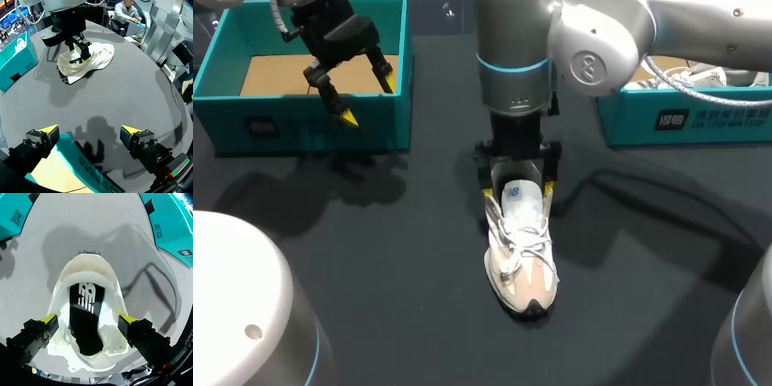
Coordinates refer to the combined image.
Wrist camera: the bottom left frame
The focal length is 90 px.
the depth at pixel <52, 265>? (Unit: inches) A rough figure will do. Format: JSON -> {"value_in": 6}
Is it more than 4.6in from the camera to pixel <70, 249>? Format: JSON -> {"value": true}
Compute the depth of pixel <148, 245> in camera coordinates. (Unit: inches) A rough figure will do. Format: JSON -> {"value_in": 7}
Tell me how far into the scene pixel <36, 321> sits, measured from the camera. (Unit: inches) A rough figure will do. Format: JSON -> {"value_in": 3}
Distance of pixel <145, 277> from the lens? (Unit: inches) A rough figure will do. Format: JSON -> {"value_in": 8}
